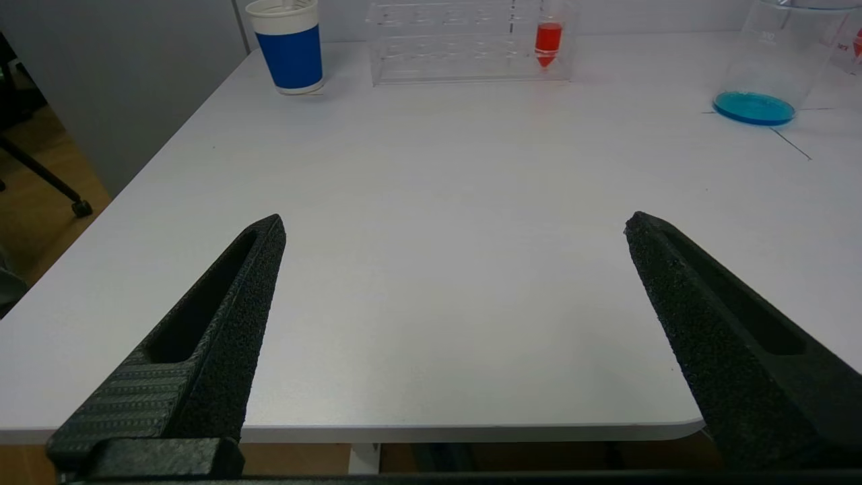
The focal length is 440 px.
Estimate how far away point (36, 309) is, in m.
0.280
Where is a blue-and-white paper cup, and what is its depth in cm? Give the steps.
Pixel: (291, 69)
Edge pixels: (261, 48), (320, 44)
Size in pixels = √((320 - 261)² + (48 - 44)²) = 59 px
Actual size ≈ 6.5 cm
Distance = focal length · actual size / size in pixels = 440 · 6.5 / 59 = 48.5 cm
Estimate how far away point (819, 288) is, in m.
0.262
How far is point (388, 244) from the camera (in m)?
0.309
